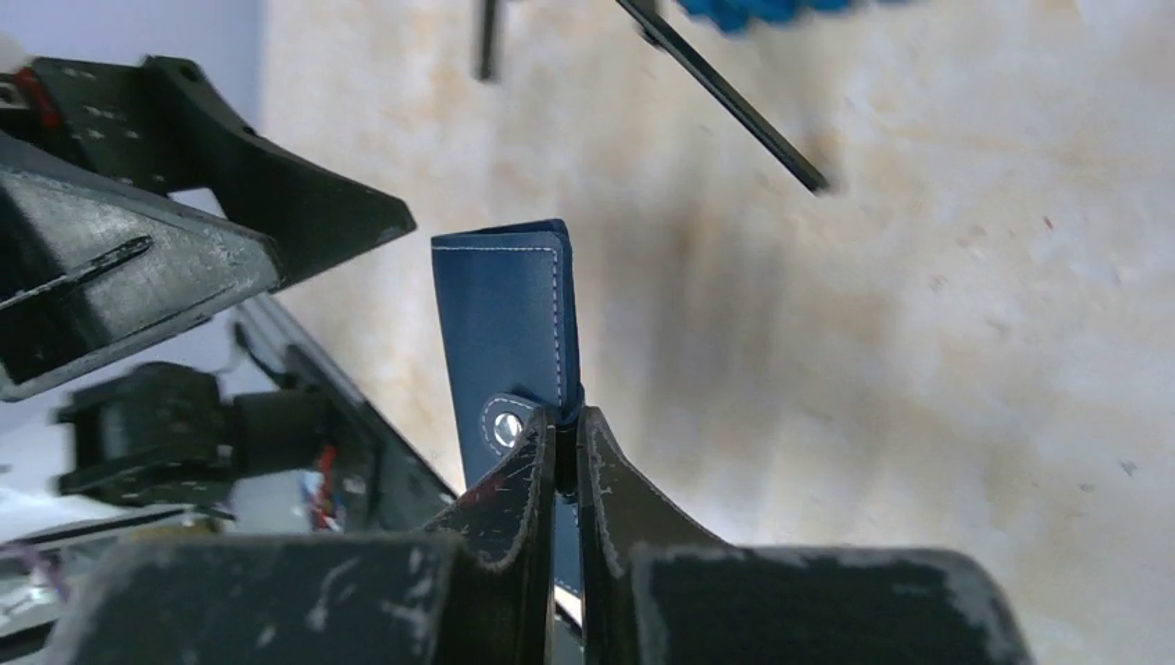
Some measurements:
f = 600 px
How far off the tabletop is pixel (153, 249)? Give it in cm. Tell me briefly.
It's 14.6 cm up.
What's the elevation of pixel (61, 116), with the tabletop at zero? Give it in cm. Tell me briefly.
It's 16.0 cm up.
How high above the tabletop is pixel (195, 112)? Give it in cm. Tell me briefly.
Its height is 12.0 cm.
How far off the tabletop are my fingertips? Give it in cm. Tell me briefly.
I'd estimate 7.1 cm.
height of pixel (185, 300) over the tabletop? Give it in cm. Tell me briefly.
It's 14.0 cm up.
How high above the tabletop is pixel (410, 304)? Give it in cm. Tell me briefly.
Its height is 0.0 cm.
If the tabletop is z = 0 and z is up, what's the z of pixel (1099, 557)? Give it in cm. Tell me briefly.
It's 0.0 cm up.
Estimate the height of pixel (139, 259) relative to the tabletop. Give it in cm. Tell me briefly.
Its height is 14.8 cm.
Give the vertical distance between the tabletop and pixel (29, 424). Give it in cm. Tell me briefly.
Its height is 17.7 cm.
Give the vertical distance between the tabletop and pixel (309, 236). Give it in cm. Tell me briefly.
Its height is 8.7 cm.
